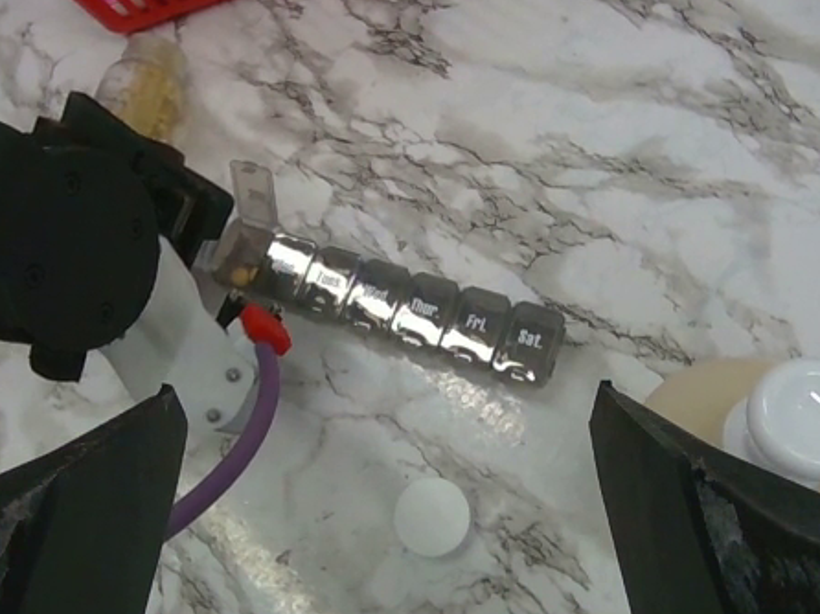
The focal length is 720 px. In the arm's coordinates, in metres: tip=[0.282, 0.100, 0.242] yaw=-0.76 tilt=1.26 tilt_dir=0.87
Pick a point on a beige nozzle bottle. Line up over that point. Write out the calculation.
Beige nozzle bottle: pixel (804, 416)
Where the gripper would land: (489, 527)
Gap right in the picture ≈ 0.091 m
Gap up in the picture ≈ 0.003 m
Picture right, in the arm's axes = (cos(yaw), sin(yaw)) = (cos(-0.76), sin(-0.76)) = (0.725, -0.689)
Picture up, in the arm's axes = (-sin(yaw), cos(yaw)) = (0.689, 0.725)
Move = gap right × picture right + gap up × picture up = 0.091 × (0.725, -0.689) + 0.003 × (0.689, 0.725) = (0.068, -0.061) m
Goal = tip + move = (0.282, 0.100) + (0.068, -0.061) = (0.350, 0.039) m
Length of the move = √(0.068² + (-0.061)²) = 0.091 m
Lined up already (within 0.02 m)? 0.091 ≥ 0.02, so no
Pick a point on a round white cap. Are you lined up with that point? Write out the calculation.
Round white cap: pixel (432, 515)
Where the gripper would land: (489, 527)
Gap right in the picture ≈ -0.027 m
Gap up in the picture ≈ 0.006 m
Picture right, in the arm's axes = (cos(yaw), sin(yaw)) = (cos(-0.76), sin(-0.76)) = (0.725, -0.689)
Picture up, in the arm's axes = (-sin(yaw), cos(yaw)) = (0.689, 0.725)
Move = gap right × picture right + gap up × picture up = -0.027 × (0.725, -0.689) + 0.006 × (0.689, 0.725) = (-0.015, 0.023) m
Goal = tip + move = (0.282, 0.100) + (-0.015, 0.023) = (0.267, 0.123) m
Length of the move = √((-0.015)² + 0.023²) = 0.027 m
Lined up (within 0.02 m)? 0.027 ≥ 0.02, so no
